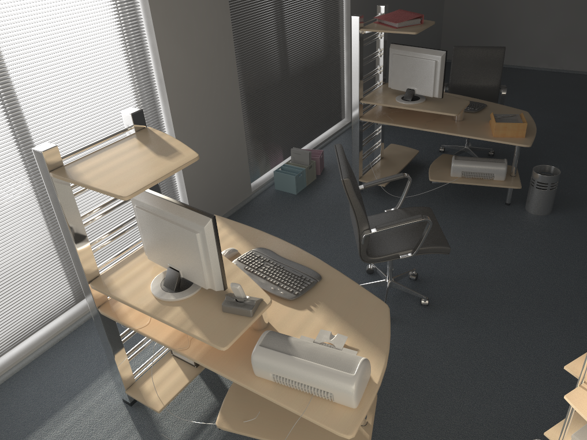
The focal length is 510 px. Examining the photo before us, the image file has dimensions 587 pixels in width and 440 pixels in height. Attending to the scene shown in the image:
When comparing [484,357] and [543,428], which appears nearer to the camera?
[543,428]

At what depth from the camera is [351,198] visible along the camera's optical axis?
2.88m

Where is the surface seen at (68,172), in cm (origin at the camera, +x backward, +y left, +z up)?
(-209, 92, 19)

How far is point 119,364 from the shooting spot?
272 centimetres

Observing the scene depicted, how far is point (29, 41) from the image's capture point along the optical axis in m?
2.94

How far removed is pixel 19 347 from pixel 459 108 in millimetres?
3577

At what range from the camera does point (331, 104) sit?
19.3ft

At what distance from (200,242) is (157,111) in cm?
194

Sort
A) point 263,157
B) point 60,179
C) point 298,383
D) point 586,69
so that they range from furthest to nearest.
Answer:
point 586,69 → point 263,157 → point 60,179 → point 298,383

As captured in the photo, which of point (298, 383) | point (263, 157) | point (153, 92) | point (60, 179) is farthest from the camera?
point (263, 157)

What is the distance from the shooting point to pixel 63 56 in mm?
3019

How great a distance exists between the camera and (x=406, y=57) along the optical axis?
4.15 m

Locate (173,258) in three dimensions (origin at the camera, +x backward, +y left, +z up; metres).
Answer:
(-2.29, 0.54, -0.17)

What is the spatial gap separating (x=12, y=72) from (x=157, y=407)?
1.97 meters

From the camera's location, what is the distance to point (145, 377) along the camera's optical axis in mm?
2881

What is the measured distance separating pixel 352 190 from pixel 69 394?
203cm

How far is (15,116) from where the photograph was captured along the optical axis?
288 cm

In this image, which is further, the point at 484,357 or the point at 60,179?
the point at 484,357

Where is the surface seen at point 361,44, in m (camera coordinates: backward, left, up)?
(-4.15, -0.55, 1.42)

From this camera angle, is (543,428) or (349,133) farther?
(349,133)

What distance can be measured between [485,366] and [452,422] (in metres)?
0.46

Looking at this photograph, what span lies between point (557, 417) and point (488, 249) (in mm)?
1506

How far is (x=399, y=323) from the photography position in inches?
130
